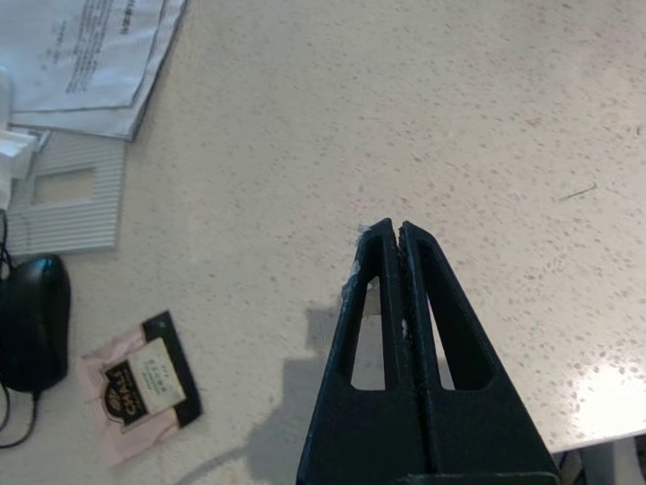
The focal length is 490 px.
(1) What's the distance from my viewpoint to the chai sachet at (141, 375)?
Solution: 39.4cm.
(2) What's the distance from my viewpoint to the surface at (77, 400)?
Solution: 41.4cm.
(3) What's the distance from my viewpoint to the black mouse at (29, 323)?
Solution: 41.9cm.
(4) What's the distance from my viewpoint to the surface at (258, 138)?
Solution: 41.2cm.
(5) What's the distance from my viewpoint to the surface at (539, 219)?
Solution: 32.1cm.
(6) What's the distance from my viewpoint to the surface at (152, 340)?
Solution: 39.9cm.
